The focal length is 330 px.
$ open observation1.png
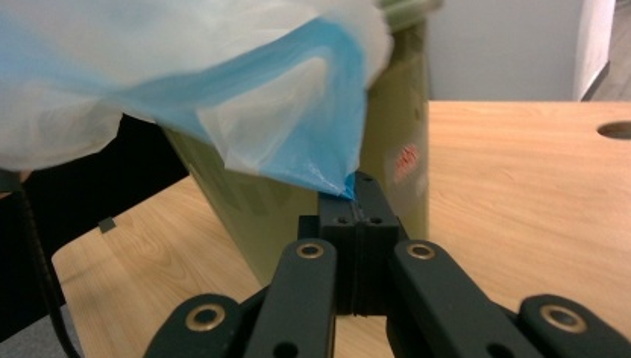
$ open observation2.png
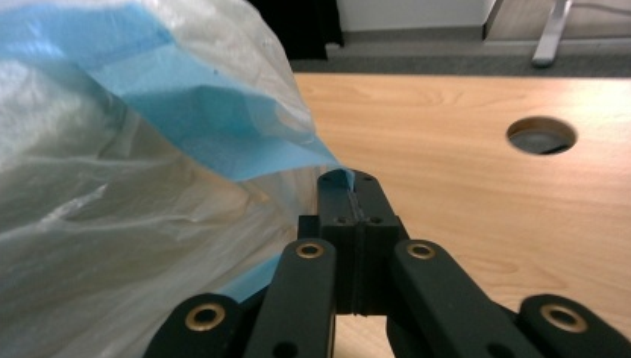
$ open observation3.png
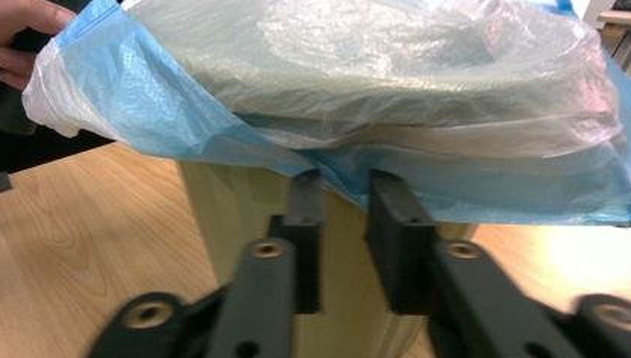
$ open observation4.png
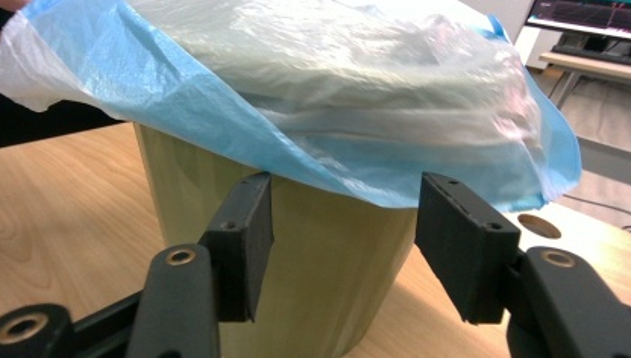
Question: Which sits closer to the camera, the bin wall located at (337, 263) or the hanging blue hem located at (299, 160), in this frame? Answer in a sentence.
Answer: Out of the bin wall located at (337, 263) and the hanging blue hem located at (299, 160), closest to the camera is the hanging blue hem.

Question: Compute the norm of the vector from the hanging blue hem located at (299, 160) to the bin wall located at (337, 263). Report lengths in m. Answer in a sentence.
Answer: A straight line from the hanging blue hem located at (299, 160) to the bin wall located at (337, 263) would be 0.079m long.

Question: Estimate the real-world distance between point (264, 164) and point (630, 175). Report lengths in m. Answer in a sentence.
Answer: The distance from point (264, 164) to point (630, 175) is 1.965m.

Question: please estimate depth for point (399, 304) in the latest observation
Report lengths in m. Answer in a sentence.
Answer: The depth of point (399, 304) in the latest observation is 0.275m.

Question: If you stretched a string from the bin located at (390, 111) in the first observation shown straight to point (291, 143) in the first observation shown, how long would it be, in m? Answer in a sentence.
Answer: Measured point to point, the bin located at (390, 111) in the first observation shown and point (291, 143) in the first observation shown are 0.095m apart.

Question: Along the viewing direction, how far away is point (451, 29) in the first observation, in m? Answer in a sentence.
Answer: The z-distance from the camera to point (451, 29) in the first observation is 1.706m.

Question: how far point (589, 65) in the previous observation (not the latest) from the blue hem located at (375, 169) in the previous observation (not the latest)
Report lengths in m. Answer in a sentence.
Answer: Measured in 3D, the distance from point (589, 65) in the previous observation (not the latest) to the blue hem located at (375, 169) in the previous observation (not the latest) is 0.068m.

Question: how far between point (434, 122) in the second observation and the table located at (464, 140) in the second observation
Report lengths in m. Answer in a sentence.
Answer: Point (434, 122) in the second observation and the table located at (464, 140) in the second observation are 0.039m apart.

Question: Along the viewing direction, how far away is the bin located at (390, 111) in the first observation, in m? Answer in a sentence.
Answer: The depth of the bin located at (390, 111) in the first observation is 0.186m.

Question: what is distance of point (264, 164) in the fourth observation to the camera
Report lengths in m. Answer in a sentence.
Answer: The camera depth at point (264, 164) in the fourth observation is 0.096m.

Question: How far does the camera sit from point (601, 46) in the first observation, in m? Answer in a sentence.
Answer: The estimated depth of point (601, 46) in the first observation from the camera is 1.735m.

